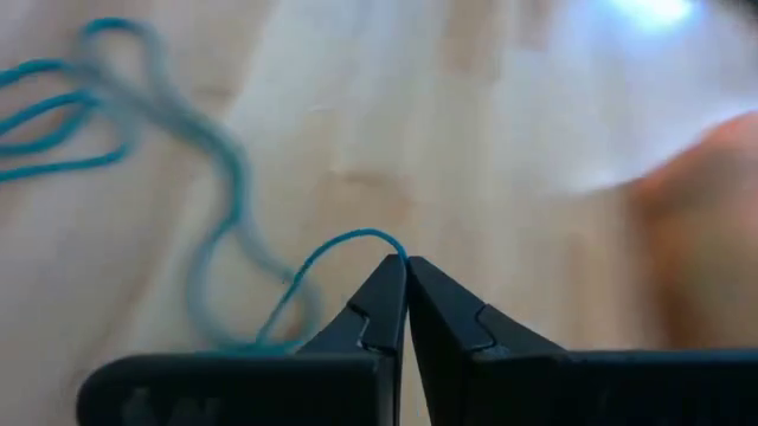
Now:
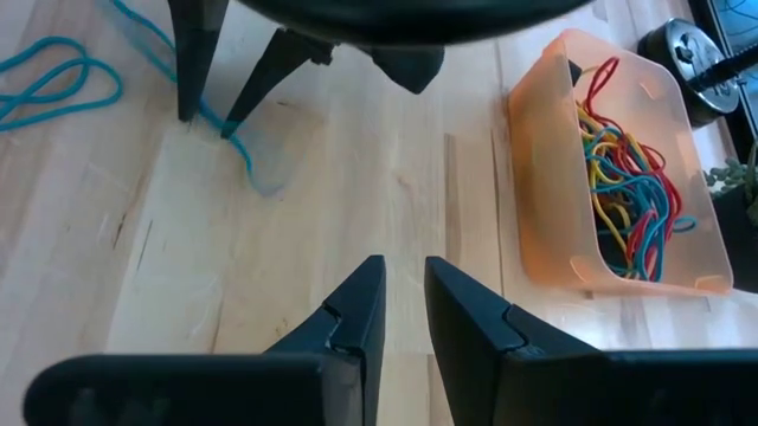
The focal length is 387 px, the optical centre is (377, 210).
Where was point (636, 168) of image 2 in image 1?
out of view
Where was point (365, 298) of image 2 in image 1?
on the gripper
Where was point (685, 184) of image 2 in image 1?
out of view
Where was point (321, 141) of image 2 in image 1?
[408, 237]
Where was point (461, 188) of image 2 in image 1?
[589, 316]
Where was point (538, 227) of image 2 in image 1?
hidden
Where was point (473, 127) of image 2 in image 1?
[599, 225]
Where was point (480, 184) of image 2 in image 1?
[612, 309]
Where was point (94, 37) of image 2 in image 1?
[112, 65]
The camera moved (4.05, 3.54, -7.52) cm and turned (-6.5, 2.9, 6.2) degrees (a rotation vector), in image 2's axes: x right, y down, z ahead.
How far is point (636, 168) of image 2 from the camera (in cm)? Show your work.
Match in image 1: out of view, so can't triangulate
Depth: about 28.5 cm
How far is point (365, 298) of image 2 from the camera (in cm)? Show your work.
Match in image 1: it moves with the camera, so can't triangulate
Depth: about 7.6 cm
